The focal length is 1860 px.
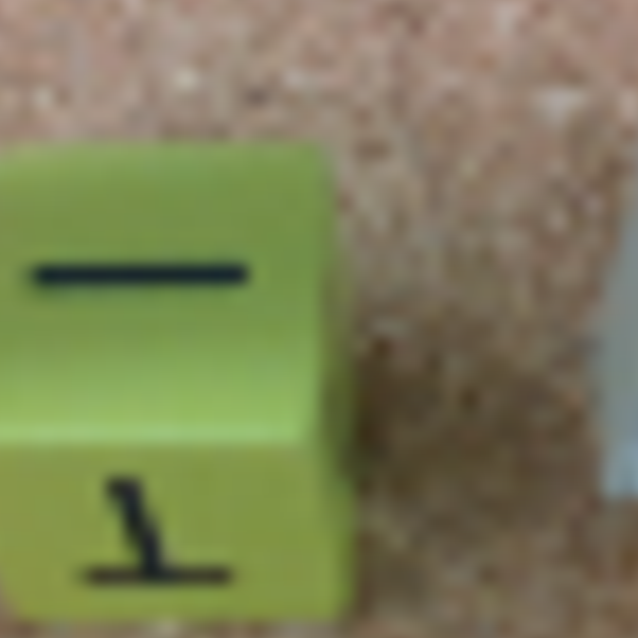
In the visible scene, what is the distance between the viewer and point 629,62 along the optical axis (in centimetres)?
22.5

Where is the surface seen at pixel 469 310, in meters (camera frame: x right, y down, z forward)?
(0.017, -0.001, 0.207)

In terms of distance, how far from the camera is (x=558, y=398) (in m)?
0.199

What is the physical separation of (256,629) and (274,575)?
0.037 ft

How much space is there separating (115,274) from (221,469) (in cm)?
2.2

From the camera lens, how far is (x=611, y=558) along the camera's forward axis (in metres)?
0.187

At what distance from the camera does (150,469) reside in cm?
16.1

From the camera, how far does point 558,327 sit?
0.204 meters

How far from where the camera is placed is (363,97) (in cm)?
22.6

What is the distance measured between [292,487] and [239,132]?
0.073m

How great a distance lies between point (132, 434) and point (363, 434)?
4.6cm

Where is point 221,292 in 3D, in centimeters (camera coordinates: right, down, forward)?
(-0.9, -0.2, 16.6)

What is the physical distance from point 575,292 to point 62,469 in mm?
69

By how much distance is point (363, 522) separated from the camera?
19.3cm

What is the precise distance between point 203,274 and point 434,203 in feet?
0.177

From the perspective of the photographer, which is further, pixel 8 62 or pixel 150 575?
pixel 8 62

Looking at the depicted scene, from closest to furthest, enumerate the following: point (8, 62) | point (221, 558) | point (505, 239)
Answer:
1. point (221, 558)
2. point (505, 239)
3. point (8, 62)

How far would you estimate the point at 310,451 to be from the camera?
158 millimetres

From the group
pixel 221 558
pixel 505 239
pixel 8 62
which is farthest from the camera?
pixel 8 62

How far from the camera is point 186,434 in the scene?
158 millimetres

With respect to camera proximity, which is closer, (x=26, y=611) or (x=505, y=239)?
(x=26, y=611)

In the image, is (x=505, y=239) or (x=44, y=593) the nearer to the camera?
(x=44, y=593)

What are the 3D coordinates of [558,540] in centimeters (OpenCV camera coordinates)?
(2.4, 2.2, 18.9)
